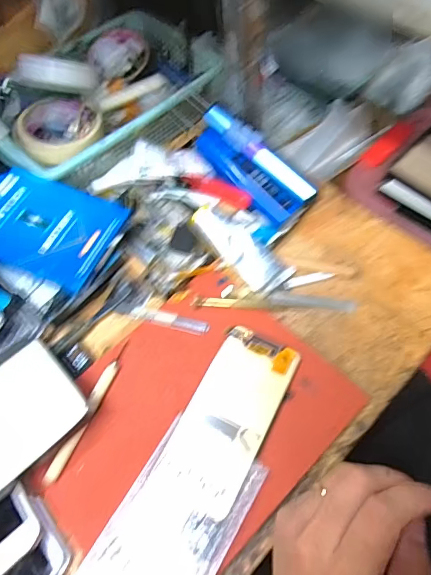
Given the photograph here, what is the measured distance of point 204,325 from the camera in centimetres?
40.0

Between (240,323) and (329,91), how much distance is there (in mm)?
508

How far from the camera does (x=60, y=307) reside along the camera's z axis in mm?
382

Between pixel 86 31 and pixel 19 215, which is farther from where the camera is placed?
pixel 86 31

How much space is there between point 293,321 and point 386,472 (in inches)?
7.05

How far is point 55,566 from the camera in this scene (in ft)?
1.006

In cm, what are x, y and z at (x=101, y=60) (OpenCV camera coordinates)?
(-14.8, -29.4, 52.6)

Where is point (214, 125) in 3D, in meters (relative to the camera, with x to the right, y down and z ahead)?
(-0.001, -0.181, 0.453)

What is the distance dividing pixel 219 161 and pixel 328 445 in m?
0.311

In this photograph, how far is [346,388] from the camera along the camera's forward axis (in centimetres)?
36.6

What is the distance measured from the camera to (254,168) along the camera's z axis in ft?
1.422

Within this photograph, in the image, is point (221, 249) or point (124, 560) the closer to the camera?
point (124, 560)

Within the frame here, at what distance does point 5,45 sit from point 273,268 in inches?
15.69

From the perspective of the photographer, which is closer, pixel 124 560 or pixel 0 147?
pixel 124 560

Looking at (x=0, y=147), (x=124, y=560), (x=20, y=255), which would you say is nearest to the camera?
(x=124, y=560)

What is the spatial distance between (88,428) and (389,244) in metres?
0.353

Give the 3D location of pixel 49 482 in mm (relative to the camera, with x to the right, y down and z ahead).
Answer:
(-138, 162, 339)

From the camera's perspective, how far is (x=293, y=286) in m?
0.416

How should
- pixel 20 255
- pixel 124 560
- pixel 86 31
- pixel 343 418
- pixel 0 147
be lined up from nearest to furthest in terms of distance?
pixel 124 560 → pixel 343 418 → pixel 20 255 → pixel 0 147 → pixel 86 31

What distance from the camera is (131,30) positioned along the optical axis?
0.542 m

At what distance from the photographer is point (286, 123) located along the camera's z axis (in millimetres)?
673

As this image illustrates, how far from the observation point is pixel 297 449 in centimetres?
34.1

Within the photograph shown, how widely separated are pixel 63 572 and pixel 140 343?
0.188m
